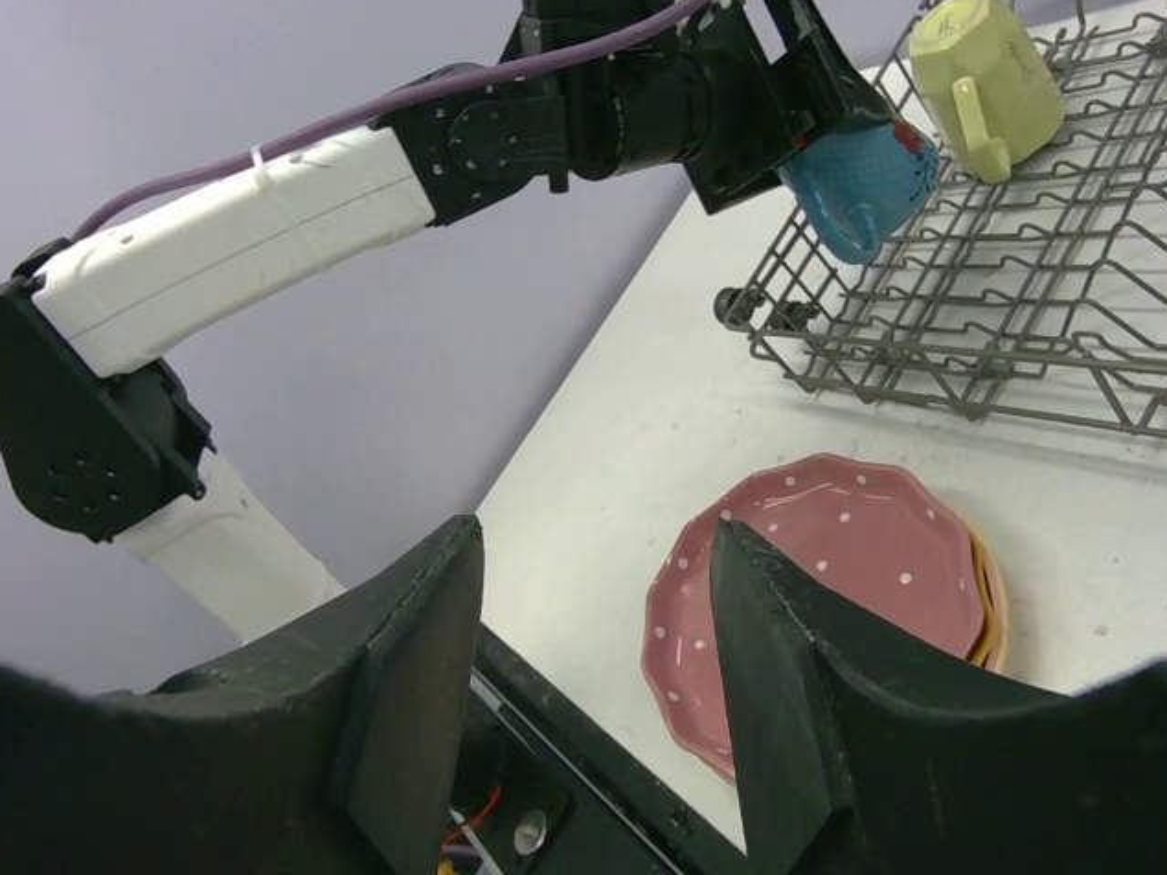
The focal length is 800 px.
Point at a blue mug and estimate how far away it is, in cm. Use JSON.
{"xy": [857, 177], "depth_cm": 48.5}
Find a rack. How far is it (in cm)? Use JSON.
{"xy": [1066, 300], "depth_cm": 50.5}
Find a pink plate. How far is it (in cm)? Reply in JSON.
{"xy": [851, 517], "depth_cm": 47.3}
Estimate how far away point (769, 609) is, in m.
0.10
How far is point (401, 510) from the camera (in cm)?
85.8
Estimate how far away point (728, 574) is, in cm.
12.5
